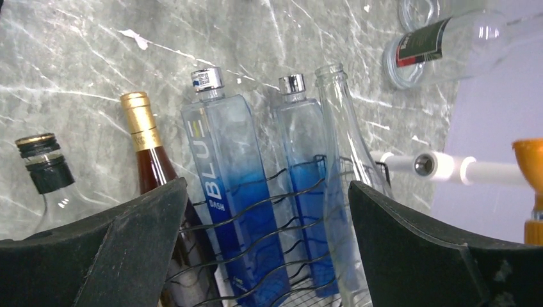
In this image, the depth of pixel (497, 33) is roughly 35 cm.
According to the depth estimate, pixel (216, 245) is 36 cm from the camera.
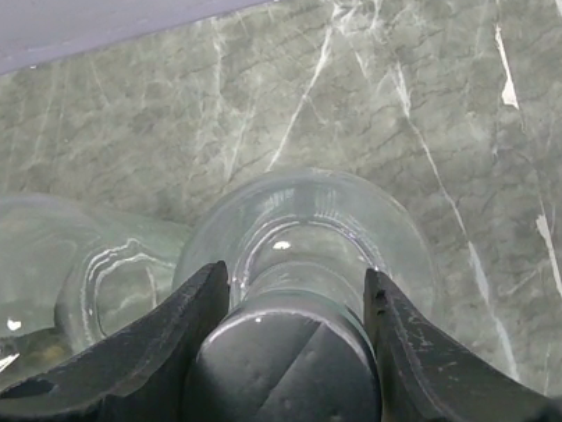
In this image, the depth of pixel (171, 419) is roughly 9 cm.
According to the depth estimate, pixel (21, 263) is 22 cm from the camera.
